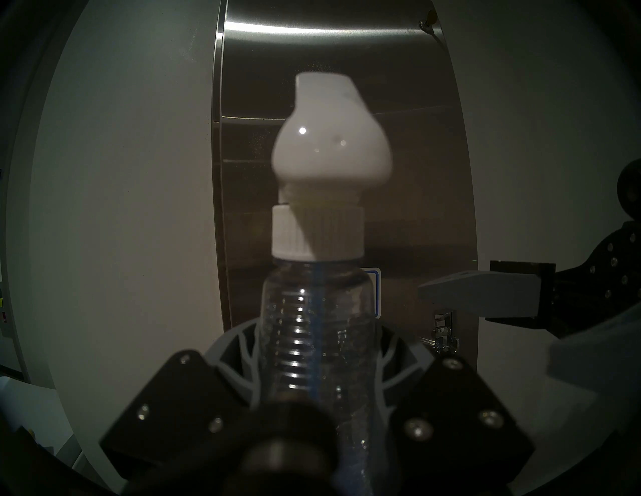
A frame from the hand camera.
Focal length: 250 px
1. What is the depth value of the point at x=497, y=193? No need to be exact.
~15 in
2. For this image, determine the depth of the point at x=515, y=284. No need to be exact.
~5 in
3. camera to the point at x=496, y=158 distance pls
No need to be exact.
~15 in
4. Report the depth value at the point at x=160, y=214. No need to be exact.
~10 in
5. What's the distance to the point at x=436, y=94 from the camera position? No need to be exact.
~11 in
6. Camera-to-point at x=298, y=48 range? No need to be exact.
~10 in
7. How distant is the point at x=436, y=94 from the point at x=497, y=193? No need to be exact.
~8 in
